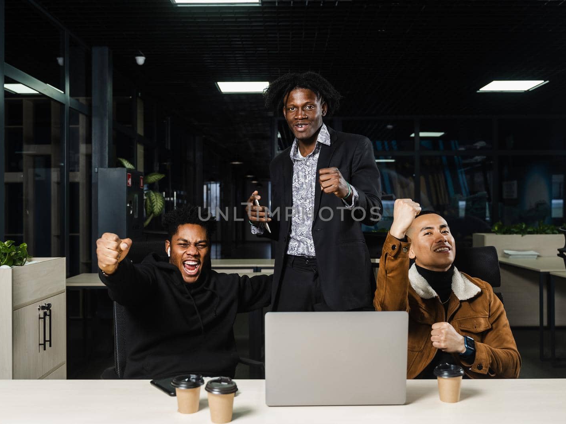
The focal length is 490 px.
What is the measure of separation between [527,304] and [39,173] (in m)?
5.37

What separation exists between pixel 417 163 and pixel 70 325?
6.44 meters

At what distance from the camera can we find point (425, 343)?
74.7 inches

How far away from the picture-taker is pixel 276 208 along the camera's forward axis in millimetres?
2120

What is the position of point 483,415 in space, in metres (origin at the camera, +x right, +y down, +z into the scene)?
(0.46, 0.47, 1.12)

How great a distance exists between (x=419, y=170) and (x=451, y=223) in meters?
1.09

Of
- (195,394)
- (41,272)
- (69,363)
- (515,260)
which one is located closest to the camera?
(195,394)

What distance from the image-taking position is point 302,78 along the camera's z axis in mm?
2028

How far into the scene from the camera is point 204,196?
487 inches

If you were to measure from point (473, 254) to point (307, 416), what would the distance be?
145cm

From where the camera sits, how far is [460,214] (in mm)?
8646

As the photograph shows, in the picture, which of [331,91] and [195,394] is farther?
[331,91]

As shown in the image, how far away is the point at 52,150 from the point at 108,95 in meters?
0.88

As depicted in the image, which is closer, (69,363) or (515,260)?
(69,363)

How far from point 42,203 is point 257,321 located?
8.07 ft

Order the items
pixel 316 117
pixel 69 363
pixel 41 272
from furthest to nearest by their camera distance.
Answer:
pixel 69 363 > pixel 41 272 > pixel 316 117

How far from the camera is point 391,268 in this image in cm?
163

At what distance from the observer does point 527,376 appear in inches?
152

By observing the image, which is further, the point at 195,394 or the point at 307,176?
the point at 307,176

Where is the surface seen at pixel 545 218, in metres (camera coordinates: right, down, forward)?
(4.64, 0.12, 8.67)

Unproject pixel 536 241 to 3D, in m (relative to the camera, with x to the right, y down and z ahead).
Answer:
(2.98, 0.34, 5.76)

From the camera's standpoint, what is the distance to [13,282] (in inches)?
102

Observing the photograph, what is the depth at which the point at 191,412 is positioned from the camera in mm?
1132
